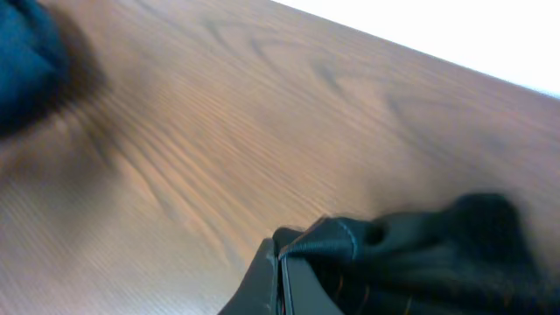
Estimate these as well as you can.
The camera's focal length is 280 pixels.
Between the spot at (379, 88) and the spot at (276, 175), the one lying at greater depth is the spot at (379, 88).
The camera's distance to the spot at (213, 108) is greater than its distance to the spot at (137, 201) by 59 mm.
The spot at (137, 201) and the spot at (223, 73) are 195 mm apart.
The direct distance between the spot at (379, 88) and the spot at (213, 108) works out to 203 mm.
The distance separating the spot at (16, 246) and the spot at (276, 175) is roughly 260 mm.
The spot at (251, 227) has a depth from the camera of 267 mm.
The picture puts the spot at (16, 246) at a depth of 271 mm.
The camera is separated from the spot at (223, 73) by 379 mm.
